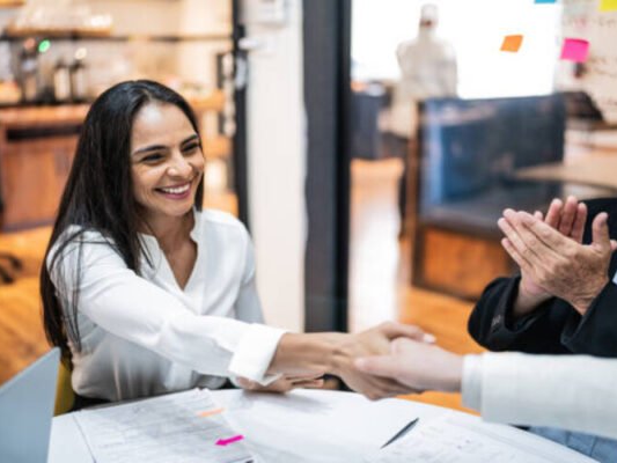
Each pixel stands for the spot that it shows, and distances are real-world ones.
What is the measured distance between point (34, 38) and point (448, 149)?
288 cm

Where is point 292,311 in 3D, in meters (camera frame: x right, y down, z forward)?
(-0.07, 0.36, 3.28)

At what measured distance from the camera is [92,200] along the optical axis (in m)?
1.63

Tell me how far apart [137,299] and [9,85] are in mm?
3875

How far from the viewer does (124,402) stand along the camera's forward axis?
1.54 meters

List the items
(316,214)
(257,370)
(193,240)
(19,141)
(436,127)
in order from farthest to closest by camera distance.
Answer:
1. (19,141)
2. (436,127)
3. (316,214)
4. (193,240)
5. (257,370)

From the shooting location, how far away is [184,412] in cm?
148

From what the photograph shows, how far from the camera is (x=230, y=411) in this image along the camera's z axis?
4.87 feet

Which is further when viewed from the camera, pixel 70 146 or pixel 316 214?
pixel 70 146

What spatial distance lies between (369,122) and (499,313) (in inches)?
270

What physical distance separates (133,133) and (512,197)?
2936 mm

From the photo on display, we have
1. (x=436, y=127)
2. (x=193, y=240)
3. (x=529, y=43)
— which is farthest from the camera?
(x=436, y=127)

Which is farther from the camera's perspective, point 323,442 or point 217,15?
point 217,15

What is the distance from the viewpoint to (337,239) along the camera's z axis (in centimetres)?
314

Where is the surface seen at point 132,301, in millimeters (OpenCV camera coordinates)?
(-351, 140, 1444)

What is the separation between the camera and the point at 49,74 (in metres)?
5.18

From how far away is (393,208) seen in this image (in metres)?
6.19

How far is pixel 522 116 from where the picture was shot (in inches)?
154

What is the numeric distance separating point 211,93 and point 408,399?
4.03 meters

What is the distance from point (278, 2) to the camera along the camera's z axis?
9.74 feet

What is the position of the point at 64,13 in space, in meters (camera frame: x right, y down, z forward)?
(-1.71, -1.53, 5.08)

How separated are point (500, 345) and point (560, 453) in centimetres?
33
